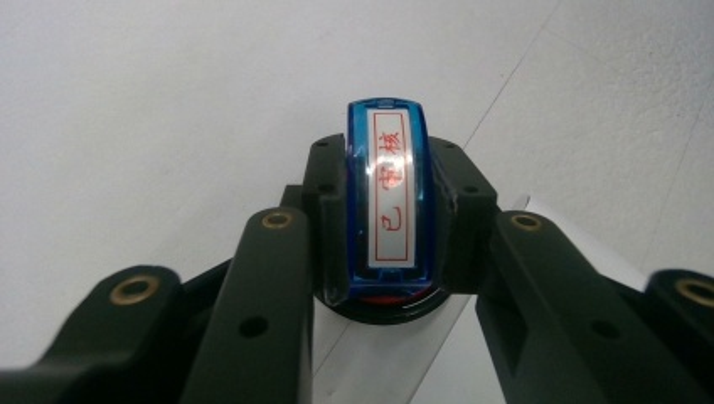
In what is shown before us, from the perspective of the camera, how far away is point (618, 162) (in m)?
0.17

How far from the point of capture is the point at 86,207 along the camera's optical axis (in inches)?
5.46

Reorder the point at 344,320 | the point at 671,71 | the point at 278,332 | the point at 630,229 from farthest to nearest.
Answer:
the point at 671,71, the point at 630,229, the point at 344,320, the point at 278,332

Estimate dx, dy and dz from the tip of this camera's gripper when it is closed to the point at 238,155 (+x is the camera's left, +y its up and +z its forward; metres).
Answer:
(0.054, 0.015, 0.045)

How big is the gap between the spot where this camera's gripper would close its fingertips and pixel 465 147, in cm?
7.7

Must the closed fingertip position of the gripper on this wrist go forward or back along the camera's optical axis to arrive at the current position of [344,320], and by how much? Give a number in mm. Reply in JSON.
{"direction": "forward", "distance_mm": 28}

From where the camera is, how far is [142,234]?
0.452 feet

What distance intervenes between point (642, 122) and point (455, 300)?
139 millimetres

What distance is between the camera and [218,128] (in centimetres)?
15.6

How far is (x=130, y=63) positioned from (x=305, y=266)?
15.2 centimetres

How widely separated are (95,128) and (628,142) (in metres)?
0.24

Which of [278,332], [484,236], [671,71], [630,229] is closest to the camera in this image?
[278,332]

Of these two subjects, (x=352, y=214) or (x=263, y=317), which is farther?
(x=352, y=214)

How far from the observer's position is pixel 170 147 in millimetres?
151

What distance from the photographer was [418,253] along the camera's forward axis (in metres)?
0.10

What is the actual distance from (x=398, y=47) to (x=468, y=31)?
0.136ft

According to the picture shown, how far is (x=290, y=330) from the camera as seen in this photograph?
0.172 ft

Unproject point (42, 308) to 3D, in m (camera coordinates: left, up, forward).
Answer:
(0.109, -0.037, 0.126)

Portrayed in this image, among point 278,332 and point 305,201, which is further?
point 305,201

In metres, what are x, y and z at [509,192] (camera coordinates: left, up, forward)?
(-0.067, 0.004, 0.161)

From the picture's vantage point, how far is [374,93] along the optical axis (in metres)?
0.17

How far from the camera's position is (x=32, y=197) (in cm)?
13.8

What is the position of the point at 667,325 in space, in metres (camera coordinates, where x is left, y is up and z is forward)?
(-0.052, -0.021, 0.060)

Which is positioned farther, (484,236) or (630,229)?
(630,229)

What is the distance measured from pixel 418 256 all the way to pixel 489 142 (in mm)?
95

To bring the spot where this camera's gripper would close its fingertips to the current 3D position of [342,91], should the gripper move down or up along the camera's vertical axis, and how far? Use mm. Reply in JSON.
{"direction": "up", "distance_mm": 47}

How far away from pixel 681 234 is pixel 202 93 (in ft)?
0.73
